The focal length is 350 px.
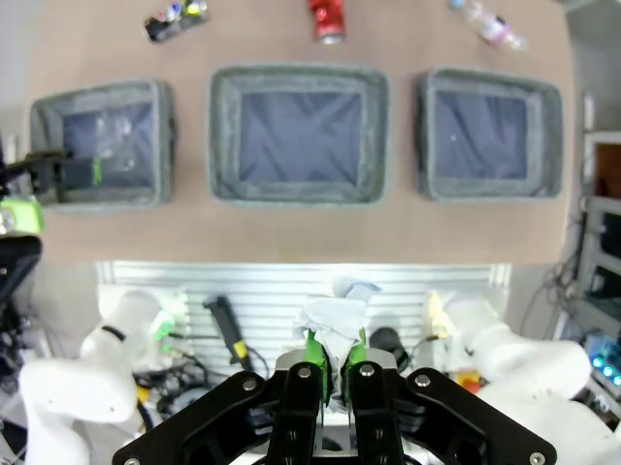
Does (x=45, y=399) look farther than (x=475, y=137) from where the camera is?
No

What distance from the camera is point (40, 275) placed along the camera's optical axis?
1.581 m

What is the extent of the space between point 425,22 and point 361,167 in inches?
12.08

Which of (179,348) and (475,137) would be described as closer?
(475,137)

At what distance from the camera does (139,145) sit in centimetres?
59.4

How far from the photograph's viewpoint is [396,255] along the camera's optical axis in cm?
65.9

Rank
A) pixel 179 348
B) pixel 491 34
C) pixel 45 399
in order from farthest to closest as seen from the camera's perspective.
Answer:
pixel 179 348 > pixel 491 34 > pixel 45 399

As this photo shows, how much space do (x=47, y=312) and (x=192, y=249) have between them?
5.486ft

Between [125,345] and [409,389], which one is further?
[125,345]

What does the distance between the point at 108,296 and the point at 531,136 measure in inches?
41.13

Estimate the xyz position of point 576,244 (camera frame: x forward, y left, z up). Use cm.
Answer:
(158.9, -148.1, -2.7)

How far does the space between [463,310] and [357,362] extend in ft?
2.447

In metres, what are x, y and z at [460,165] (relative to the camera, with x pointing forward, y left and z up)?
(0.613, -0.279, 0.138)

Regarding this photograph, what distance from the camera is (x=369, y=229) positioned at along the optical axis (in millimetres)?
645

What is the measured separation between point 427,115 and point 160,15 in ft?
1.605

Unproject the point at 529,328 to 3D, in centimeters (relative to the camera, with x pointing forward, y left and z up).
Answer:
(170.3, -123.4, -50.2)

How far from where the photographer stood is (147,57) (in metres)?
0.560

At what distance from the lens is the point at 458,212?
2.105ft

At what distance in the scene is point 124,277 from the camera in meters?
0.812

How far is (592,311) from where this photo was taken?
1.398 m

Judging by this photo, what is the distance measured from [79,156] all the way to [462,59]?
76.3cm

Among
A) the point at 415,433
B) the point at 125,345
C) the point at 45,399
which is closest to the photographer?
the point at 415,433

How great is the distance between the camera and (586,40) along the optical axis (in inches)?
51.89
